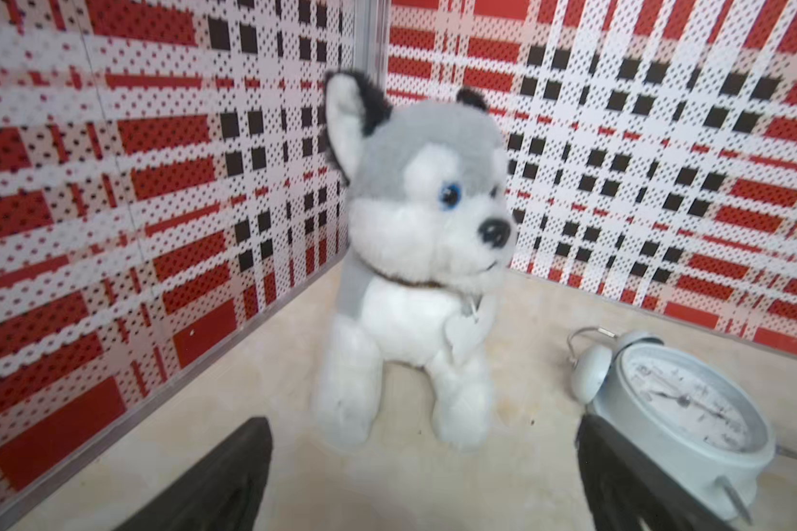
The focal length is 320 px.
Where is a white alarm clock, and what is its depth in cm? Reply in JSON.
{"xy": [679, 404], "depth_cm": 25.5}
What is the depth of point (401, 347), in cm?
22.2
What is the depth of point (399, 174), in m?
0.17
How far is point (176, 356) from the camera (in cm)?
30.4
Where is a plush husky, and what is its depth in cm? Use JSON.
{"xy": [420, 265], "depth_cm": 18.6}
